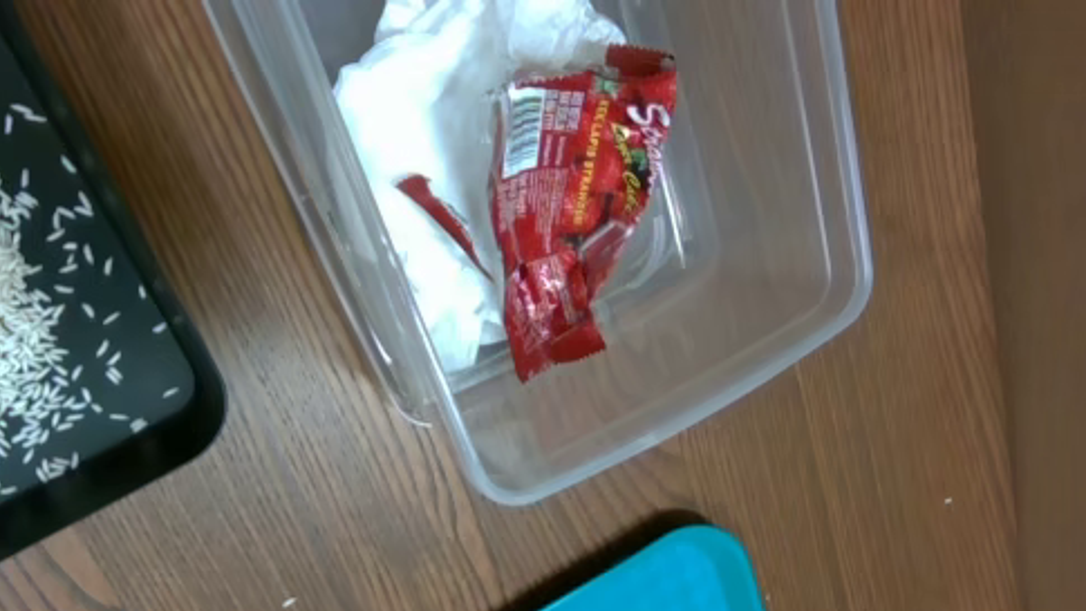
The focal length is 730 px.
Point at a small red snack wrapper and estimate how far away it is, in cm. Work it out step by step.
Pixel: (585, 124)
Edge pixels: (557, 363), (591, 72)
Size in pixels = sqrt((591 - 557)^2 + (363 - 72)^2) = 293 px
Actual size: about 11.3 cm
Depth = focal length * actual size / size in pixels = 730 * 11.3 / 293 = 28.2 cm
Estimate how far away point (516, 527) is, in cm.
37.7
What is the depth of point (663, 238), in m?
0.37
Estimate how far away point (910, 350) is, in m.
0.45
